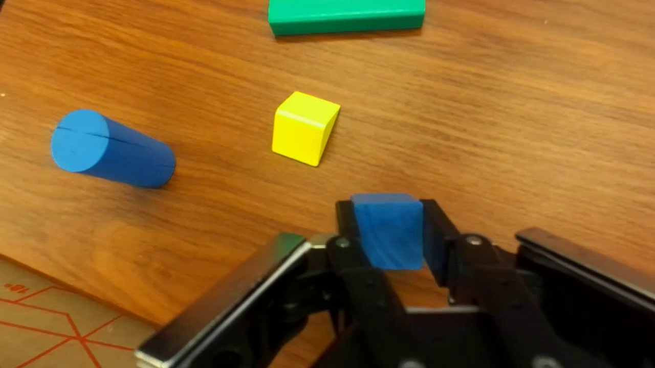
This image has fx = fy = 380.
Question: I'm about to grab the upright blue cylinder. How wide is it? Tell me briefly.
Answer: The upright blue cylinder: about 1.1 in.

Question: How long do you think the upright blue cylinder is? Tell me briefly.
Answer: Somewhere around 2.5 in.

